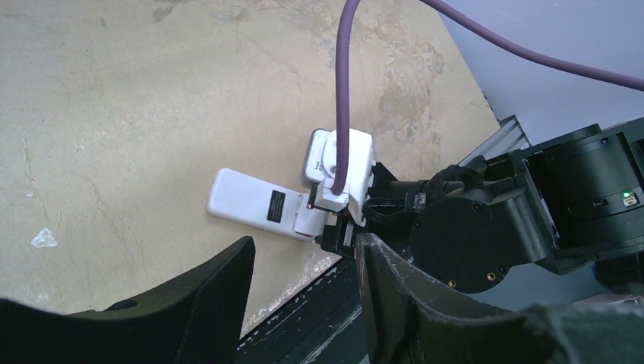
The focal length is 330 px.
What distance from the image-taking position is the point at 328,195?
0.683ft

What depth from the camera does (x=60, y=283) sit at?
10.98 inches

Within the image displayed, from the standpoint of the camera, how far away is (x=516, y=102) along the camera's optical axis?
28.57 inches

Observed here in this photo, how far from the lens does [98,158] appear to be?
12.47 inches

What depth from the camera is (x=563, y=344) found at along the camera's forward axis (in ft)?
0.11

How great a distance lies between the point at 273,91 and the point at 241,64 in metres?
0.05

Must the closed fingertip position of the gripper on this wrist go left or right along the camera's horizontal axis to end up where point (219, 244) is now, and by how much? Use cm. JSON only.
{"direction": "left", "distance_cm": 11.0}

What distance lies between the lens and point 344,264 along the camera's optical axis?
423 millimetres

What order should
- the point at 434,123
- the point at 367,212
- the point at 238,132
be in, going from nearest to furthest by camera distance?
the point at 367,212 < the point at 238,132 < the point at 434,123

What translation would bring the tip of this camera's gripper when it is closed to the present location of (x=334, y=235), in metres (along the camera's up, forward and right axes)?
(-0.017, 0.120, 0.014)

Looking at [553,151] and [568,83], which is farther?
[568,83]

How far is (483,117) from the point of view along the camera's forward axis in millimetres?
686

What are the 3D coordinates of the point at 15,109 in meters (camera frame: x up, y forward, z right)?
(0.069, 0.294, -0.284)

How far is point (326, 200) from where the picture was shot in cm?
20.9

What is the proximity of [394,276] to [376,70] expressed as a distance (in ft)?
1.68

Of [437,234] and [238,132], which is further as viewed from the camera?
[238,132]

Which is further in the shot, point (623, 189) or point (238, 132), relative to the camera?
point (238, 132)

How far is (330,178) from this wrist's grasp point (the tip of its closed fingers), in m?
0.07

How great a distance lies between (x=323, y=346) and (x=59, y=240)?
11.24 inches

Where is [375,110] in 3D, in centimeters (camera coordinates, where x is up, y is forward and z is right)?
(12.1, 52.8, 7.8)

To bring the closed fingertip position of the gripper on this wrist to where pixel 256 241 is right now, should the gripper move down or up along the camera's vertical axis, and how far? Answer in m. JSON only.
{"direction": "down", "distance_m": 0.041}

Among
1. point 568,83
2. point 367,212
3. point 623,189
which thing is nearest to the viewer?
point 623,189

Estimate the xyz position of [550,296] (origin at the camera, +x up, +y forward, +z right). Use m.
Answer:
(-0.219, 0.636, 0.442)

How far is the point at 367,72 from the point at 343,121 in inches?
15.88

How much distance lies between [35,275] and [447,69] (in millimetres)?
702

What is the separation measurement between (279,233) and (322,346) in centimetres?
14.0

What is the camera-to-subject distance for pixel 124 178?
0.32 m
